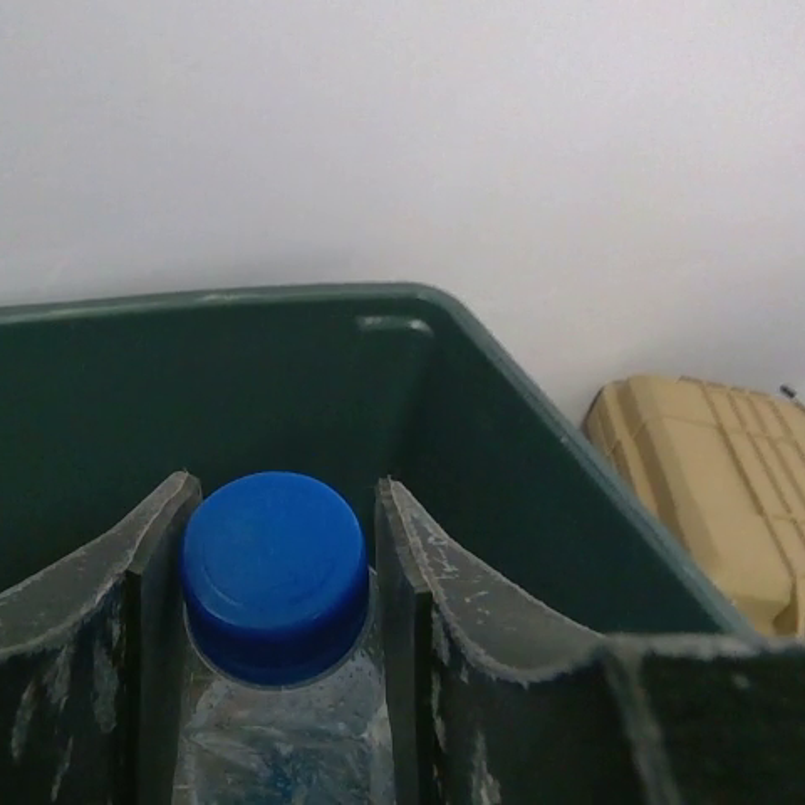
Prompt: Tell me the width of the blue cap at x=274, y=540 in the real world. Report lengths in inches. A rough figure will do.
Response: about 1 inch

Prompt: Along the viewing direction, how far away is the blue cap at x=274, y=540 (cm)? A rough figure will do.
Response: about 11 centimeters

